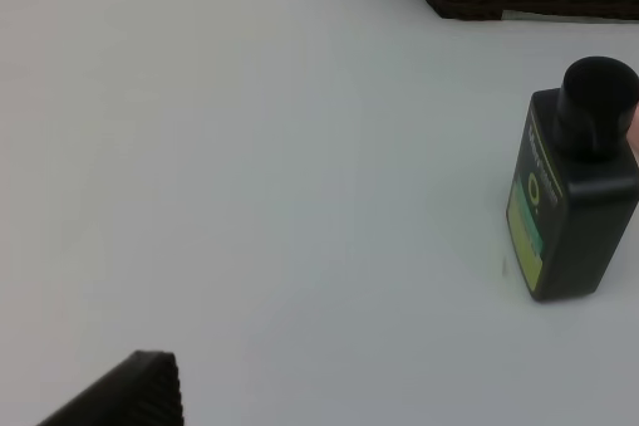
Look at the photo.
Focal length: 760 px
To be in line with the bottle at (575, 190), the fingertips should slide 7.0 cm to the right.
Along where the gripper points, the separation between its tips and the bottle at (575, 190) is 19.9 cm.
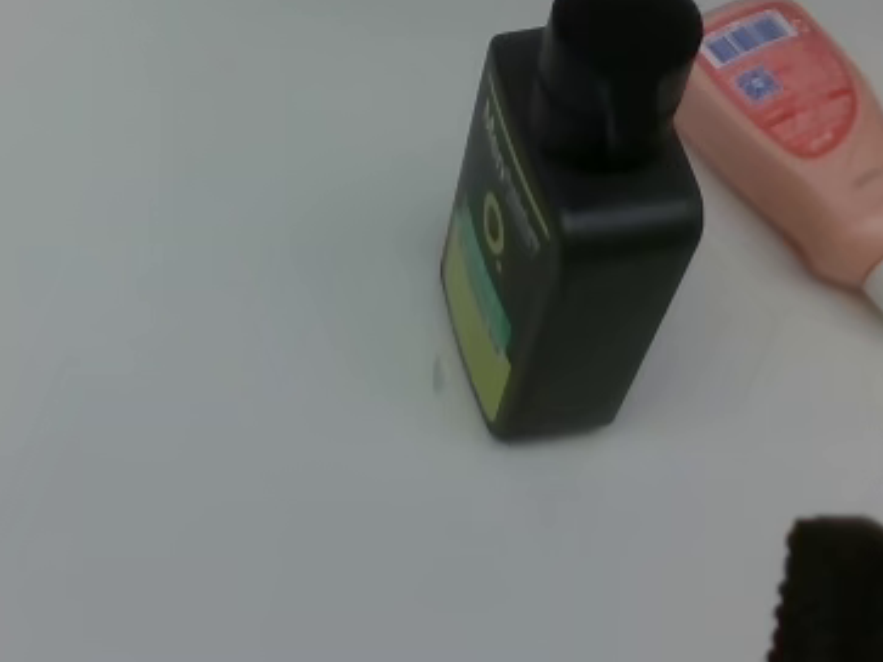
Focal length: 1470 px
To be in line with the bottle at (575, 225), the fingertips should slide 7.0 cm to the right.
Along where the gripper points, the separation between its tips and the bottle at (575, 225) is 19.8 cm.
